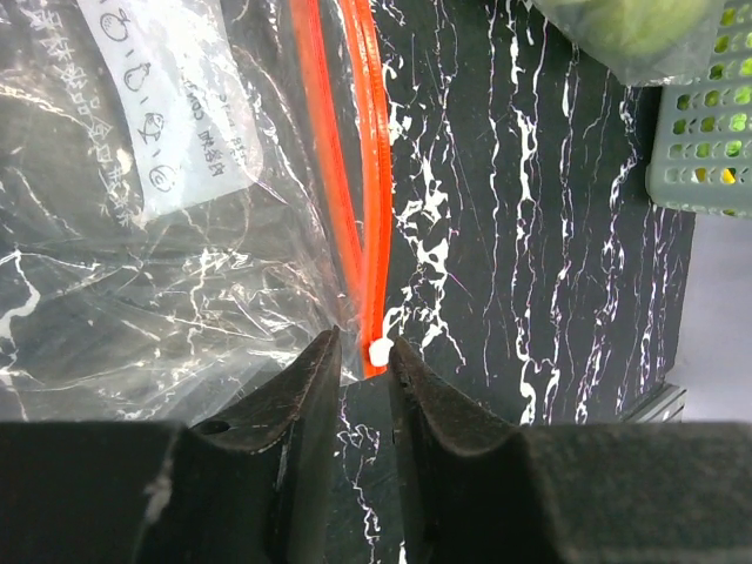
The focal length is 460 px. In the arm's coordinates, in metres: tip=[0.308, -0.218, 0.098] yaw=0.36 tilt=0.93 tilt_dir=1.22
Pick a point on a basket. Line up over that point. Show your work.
Basket: pixel (700, 167)
Going straight down, the gripper lands at: (246, 296)
Offset right in the image ~ 0.415 m
Offset up in the image ~ 0.067 m
Image right, in the arm's axes = (cos(yaw), sin(yaw)) = (cos(0.36), sin(0.36)) = (0.936, 0.352)
Image up, in the arm's axes = (-sin(yaw), cos(yaw)) = (-0.352, 0.936)
Move = offset right * image right + offset up * image up = 0.415 * (0.936, 0.352) + 0.067 * (-0.352, 0.936) = (0.365, 0.209) m
Target = tip + move = (0.308, -0.218) + (0.365, 0.209) = (0.673, -0.009) m
Length of the move = sqrt(0.365**2 + 0.209**2) = 0.421 m
Lined up to begin with (within 0.02 m)? 0.421 >= 0.02, so no
